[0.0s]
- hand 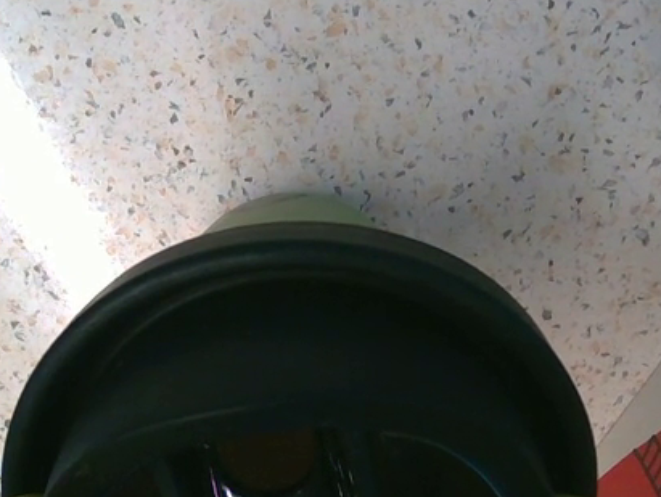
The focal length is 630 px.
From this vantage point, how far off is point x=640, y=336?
about 0.208 meters

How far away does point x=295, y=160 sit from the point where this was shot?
about 0.185 meters

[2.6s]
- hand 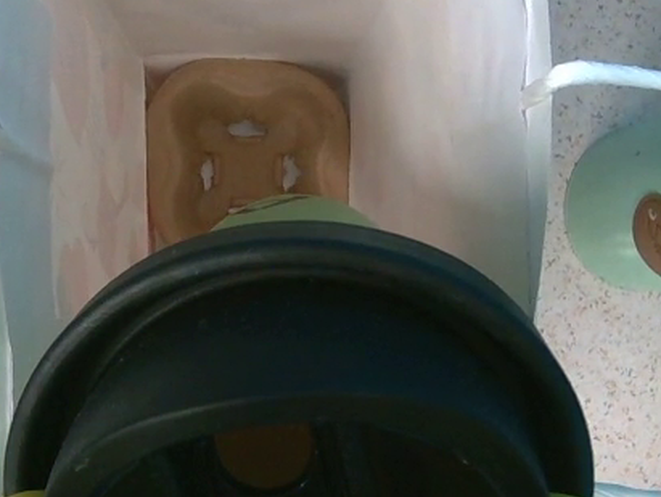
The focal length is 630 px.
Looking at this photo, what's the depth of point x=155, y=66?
about 0.328 meters

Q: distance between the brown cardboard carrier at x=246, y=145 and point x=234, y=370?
about 0.313 meters

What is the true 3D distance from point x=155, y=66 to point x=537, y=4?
about 0.240 meters

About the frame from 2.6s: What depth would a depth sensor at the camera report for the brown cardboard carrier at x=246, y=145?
about 0.369 meters

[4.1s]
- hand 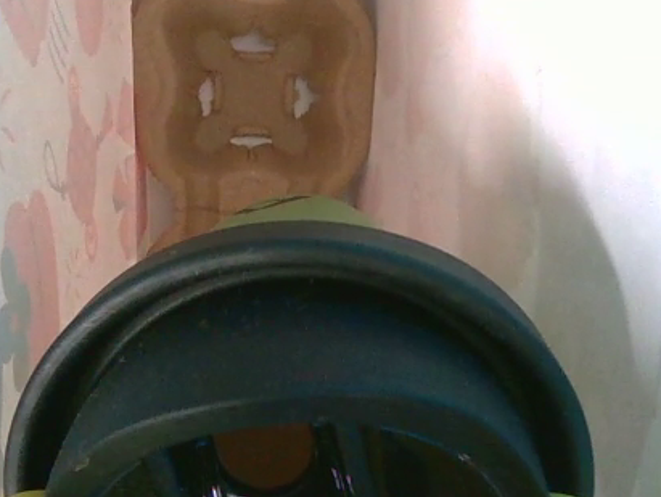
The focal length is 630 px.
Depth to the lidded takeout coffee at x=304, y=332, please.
about 0.071 meters

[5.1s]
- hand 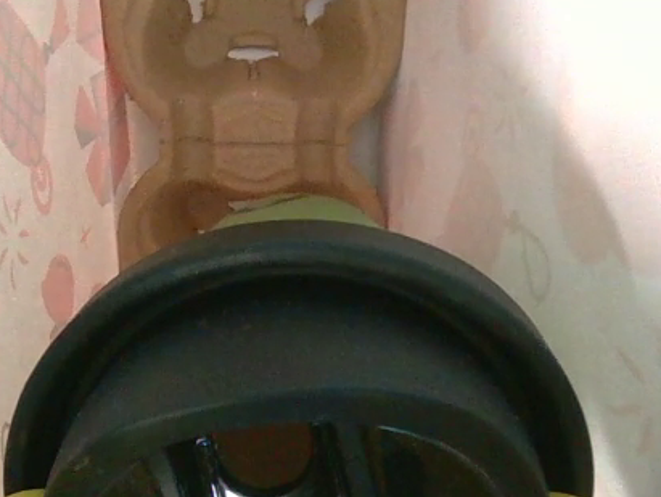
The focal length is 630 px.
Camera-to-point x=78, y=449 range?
about 0.065 meters

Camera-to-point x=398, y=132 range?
about 0.242 meters

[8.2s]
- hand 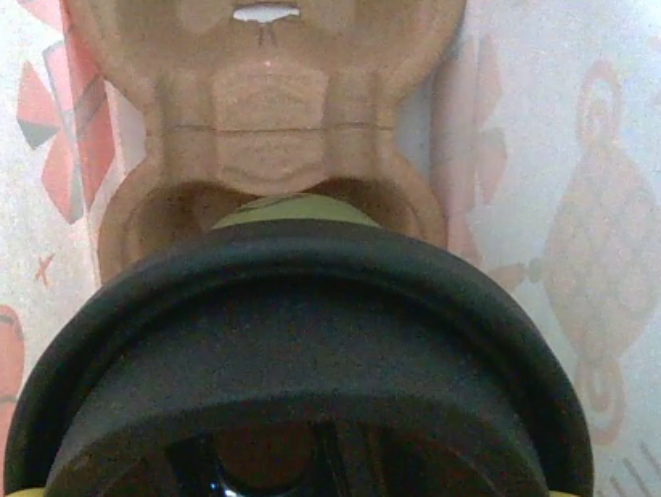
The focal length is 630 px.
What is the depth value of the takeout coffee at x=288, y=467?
about 0.080 meters

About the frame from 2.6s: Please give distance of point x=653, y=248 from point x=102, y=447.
about 0.327 meters

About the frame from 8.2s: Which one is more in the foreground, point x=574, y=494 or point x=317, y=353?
point x=317, y=353

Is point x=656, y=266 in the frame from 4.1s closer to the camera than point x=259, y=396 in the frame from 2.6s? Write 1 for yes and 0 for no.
0

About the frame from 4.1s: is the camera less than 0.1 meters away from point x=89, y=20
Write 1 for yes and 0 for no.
0

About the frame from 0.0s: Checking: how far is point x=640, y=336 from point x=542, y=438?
about 0.139 meters

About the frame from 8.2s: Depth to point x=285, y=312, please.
about 0.075 meters

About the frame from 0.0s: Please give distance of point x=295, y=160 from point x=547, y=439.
about 0.117 meters

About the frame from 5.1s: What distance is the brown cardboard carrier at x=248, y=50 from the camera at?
about 0.252 meters

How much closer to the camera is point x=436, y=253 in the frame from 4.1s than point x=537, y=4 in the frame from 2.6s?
0.050 meters

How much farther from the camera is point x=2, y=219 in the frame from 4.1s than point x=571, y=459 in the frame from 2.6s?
0.036 meters

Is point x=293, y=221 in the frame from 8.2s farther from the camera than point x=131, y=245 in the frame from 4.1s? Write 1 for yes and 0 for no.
0

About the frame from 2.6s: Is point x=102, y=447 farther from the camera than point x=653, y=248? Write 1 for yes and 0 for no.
0

